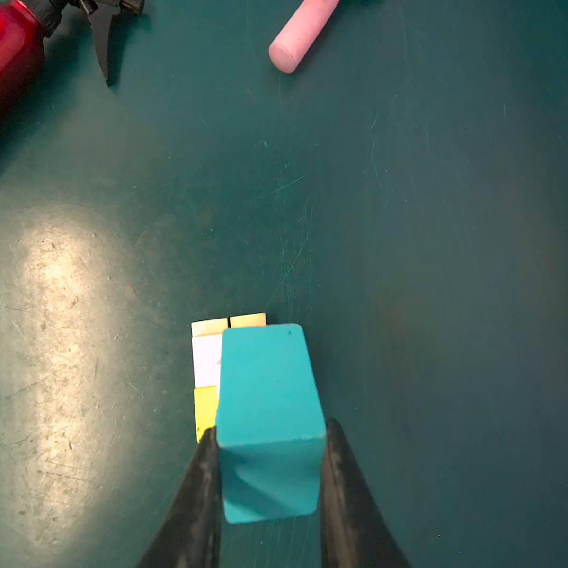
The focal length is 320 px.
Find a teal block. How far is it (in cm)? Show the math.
Position in the image: (271, 430)
Opposite edges: (217, 428), (323, 417)
Apparent span = sqrt((323 - 217)**2 + (428 - 417)**2) = 107 px
True span ~ 2.9 cm
Distance from the camera = focal length * true span / apparent span = 320 * 2.9 / 107 = 8.7 cm
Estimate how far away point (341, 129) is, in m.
0.261
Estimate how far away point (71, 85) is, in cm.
25.5
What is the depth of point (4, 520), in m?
0.207
